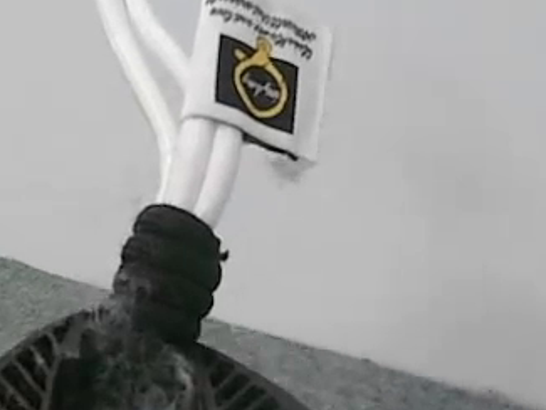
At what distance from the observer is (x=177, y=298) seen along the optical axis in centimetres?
12.2

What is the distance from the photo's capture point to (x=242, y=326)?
454 mm

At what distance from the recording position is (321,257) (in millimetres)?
440

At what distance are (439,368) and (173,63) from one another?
0.363 m

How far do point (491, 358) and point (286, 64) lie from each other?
1.190 feet

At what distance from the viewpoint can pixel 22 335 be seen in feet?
1.397

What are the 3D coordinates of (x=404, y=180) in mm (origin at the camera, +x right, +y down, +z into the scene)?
(68, -13, 403)

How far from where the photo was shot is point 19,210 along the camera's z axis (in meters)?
0.465

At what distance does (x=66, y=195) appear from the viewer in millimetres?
452

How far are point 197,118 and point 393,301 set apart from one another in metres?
0.338

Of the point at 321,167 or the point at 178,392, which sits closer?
the point at 178,392

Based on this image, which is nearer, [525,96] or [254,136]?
[254,136]

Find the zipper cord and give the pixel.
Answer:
[173, 257]

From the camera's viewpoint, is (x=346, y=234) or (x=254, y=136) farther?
(x=346, y=234)

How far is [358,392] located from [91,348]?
1.065 ft

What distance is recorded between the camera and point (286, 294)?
0.460 m

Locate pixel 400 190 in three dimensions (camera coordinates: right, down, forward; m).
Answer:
(0.067, -0.008, 0.406)

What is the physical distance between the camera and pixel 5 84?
0.417 metres
